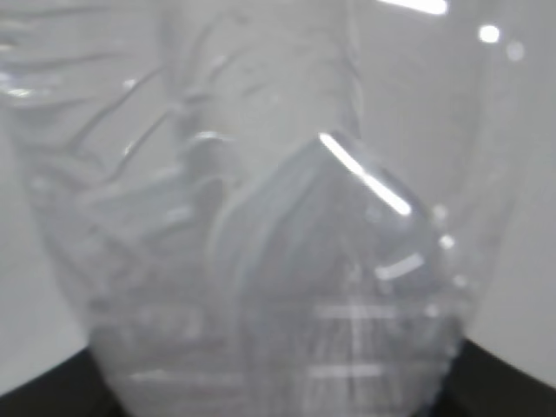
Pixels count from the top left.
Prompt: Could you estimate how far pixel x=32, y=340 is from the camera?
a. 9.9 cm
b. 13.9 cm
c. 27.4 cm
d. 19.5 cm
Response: c.

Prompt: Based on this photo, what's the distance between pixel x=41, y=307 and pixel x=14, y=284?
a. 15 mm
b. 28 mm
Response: b.

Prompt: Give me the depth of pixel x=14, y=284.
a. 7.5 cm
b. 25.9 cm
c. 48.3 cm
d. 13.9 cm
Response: b.

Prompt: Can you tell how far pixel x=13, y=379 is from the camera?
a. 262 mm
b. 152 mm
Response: a.

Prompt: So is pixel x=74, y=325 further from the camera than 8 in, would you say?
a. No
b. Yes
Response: b.

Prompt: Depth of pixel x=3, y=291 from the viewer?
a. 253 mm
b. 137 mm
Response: a.

